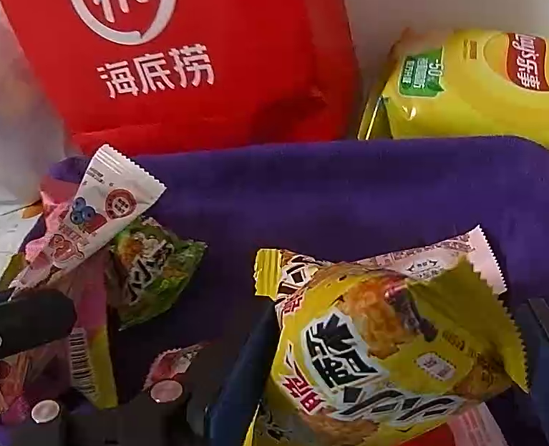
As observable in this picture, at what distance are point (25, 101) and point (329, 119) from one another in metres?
0.269

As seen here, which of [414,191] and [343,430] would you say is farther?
[414,191]

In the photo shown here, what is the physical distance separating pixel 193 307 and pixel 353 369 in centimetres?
16.7

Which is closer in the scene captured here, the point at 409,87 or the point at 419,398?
the point at 419,398

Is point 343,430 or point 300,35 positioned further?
point 300,35

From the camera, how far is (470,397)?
3.69 inches

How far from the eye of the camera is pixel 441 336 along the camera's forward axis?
8.8 cm

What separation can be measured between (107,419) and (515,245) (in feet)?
0.597

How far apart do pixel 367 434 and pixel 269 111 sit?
20.6 cm

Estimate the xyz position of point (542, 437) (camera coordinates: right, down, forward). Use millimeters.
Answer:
(93, 84, 128)

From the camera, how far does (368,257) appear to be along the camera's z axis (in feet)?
0.748

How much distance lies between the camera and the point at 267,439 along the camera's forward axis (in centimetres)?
10.4

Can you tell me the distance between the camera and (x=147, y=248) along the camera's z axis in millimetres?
235

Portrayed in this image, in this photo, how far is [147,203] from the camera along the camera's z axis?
0.179 m

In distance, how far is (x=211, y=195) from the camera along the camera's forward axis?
290 millimetres

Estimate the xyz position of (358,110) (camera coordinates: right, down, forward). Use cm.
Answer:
(5.9, -8.2, 31.0)

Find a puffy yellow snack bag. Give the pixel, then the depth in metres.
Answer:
[389,349], 0.088 metres

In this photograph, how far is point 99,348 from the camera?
0.215 m
